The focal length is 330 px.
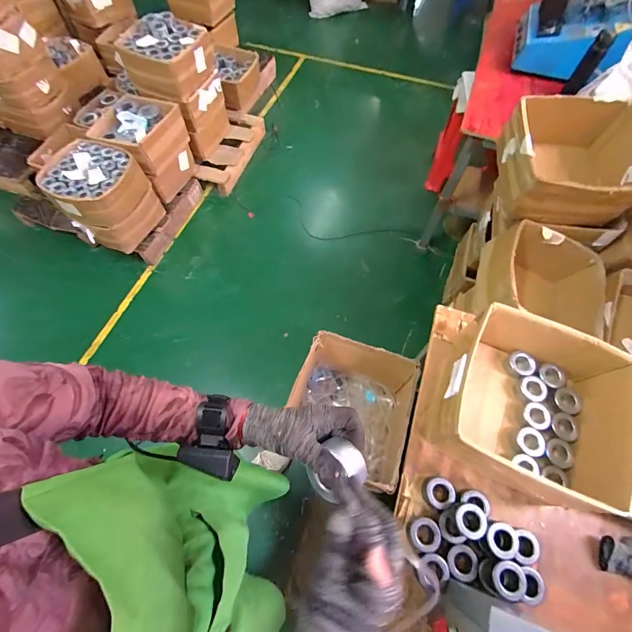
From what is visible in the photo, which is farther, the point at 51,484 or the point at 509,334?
the point at 509,334

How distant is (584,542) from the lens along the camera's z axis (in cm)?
70.0

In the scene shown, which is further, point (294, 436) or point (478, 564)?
point (478, 564)

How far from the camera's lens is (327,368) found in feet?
3.622

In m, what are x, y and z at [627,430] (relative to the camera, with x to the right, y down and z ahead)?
(0.647, 0.237, 0.689)

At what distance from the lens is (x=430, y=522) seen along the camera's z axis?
0.677m

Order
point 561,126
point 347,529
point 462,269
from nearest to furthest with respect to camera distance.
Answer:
point 347,529, point 561,126, point 462,269

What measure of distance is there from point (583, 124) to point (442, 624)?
4.417 ft

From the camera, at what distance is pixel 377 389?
3.616 ft

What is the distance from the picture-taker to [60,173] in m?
1.391

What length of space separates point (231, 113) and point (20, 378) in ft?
7.224

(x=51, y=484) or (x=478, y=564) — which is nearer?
(x=51, y=484)

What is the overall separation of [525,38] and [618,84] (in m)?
0.433

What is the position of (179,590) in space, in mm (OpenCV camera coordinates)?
(-135, 271, 328)

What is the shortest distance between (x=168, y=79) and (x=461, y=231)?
1616mm

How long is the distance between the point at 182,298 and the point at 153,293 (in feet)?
0.451

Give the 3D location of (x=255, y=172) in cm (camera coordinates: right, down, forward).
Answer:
(-36.7, -86.9, 201.1)

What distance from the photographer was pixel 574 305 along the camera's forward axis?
1.186 metres

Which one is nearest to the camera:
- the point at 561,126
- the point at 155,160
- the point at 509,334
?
the point at 509,334

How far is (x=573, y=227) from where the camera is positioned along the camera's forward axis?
1008 mm

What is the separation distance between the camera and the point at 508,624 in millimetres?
507

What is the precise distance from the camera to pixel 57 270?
66.18 inches

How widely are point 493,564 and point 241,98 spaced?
2.403 meters
